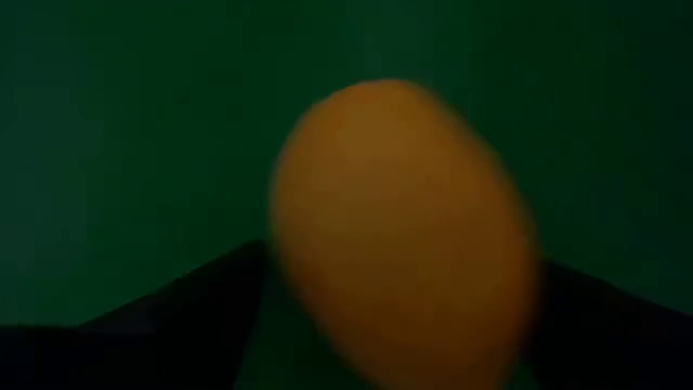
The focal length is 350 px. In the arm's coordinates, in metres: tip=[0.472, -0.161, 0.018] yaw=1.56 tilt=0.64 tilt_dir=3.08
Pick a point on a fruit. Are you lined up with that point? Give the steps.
Fruit: pixel (400, 226)
Going straight down, the gripper lands at: (381, 259)
Error right in the image ≈ -0.001 m
Error up in the image ≈ 0.002 m
Image right, in the arm's axes = (cos(yaw), sin(yaw)) = (cos(1.56), sin(1.56)) = (0.011, 1.000)
Image up, in the arm's axes = (-sin(yaw), cos(yaw)) = (-1.000, 0.011)
Move = error right × image right + error up × image up = -0.001 × (0.011, 1.000) + 0.002 × (-1.000, 0.011) = (-0.002, -0.001) m
New position = tip + move = (0.472, -0.161) + (-0.002, -0.001) = (0.470, -0.162) m
Length of the move = √((-0.002)² + (-0.001)²) = 0.002 m
Lined up (within 0.02 m)? 0.002 < 0.02, so yes
